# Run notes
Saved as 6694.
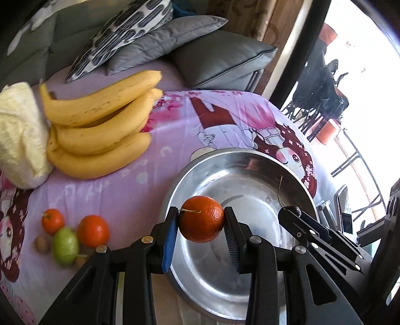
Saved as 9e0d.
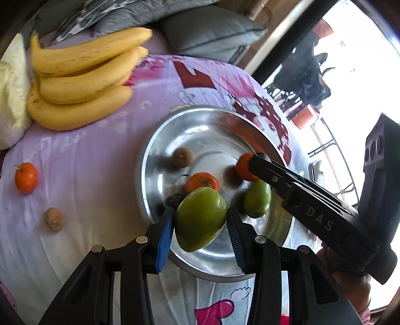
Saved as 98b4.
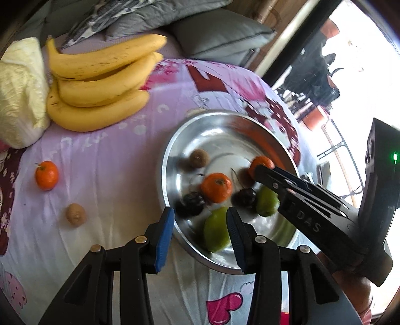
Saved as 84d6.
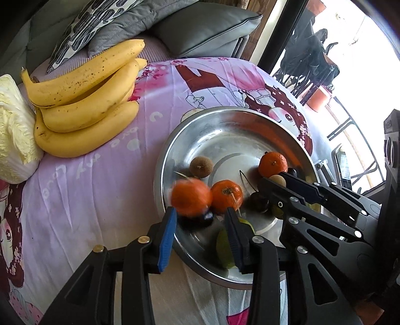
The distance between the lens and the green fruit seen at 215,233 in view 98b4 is 155 millimetres.
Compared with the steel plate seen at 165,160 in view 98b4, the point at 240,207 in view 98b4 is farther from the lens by 44 millimetres.
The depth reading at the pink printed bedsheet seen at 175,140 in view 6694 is 254 millimetres.
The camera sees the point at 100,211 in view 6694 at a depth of 165 millimetres.
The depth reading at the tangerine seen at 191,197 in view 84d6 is 128 millimetres.
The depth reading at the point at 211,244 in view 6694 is 173 millimetres.
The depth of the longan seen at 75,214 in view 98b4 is 121 millimetres.
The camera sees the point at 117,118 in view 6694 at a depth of 177 millimetres.
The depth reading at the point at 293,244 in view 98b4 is 179 millimetres.
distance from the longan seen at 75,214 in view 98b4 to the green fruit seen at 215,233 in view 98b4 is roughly 156 millimetres
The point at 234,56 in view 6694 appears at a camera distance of 340 millimetres.
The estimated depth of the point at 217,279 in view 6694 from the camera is 149 millimetres.
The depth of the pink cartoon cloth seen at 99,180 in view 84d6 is 161 millimetres.
